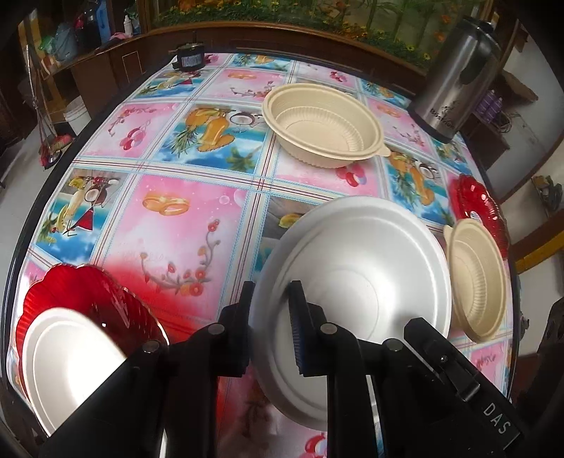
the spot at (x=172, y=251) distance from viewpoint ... 7 inches
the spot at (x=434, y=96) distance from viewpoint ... 11 inches
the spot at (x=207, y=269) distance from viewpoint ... 7 inches
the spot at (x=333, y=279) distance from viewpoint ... 6 inches
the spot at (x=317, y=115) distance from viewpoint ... 11 inches
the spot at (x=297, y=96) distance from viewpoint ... 10 inches
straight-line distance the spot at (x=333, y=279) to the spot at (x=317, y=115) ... 9 inches
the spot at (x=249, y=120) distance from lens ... 10 inches
